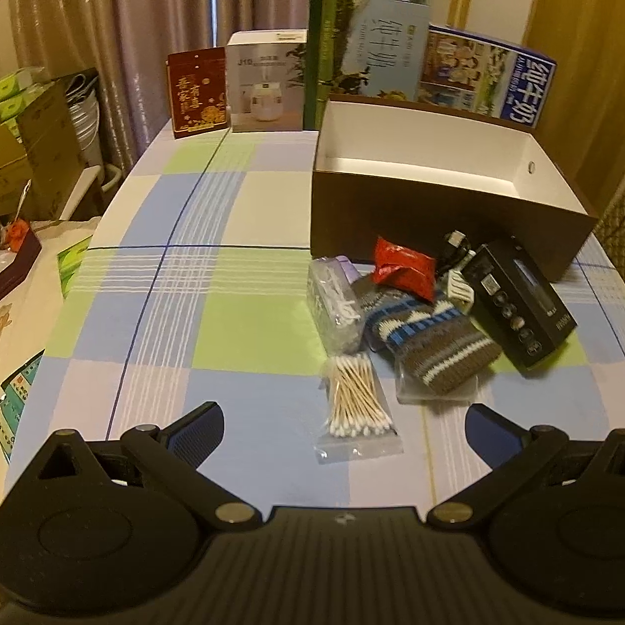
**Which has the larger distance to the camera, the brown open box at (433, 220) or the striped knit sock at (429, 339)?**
It would be the brown open box.

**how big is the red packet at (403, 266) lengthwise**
Approximately 6.3 cm.

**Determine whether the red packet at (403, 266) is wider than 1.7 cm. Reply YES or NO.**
YES

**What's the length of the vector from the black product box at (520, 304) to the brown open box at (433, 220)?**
Best guess: 13.0 cm.

